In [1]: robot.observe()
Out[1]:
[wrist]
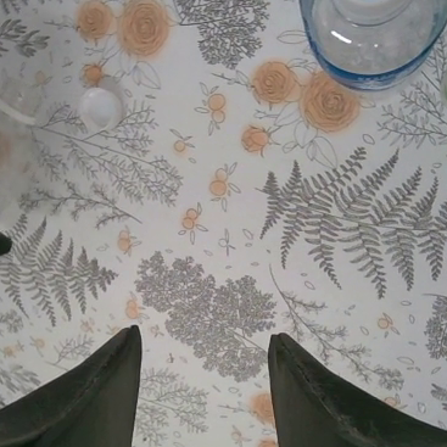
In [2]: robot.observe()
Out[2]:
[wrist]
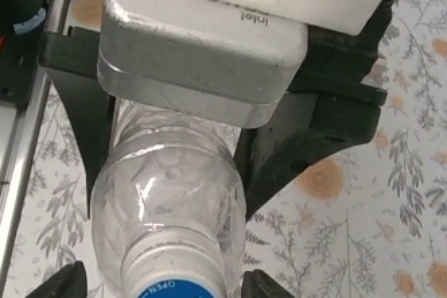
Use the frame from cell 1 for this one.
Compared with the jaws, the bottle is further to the right in the image.
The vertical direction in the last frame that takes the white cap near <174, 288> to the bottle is up.
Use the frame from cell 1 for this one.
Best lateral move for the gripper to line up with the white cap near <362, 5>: right.
